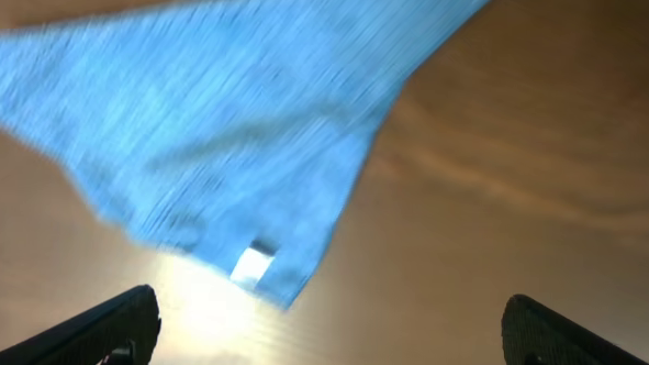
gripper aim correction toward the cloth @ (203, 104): 0.091 metres left, 0.020 metres up
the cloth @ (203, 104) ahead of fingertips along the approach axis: 0.186 metres
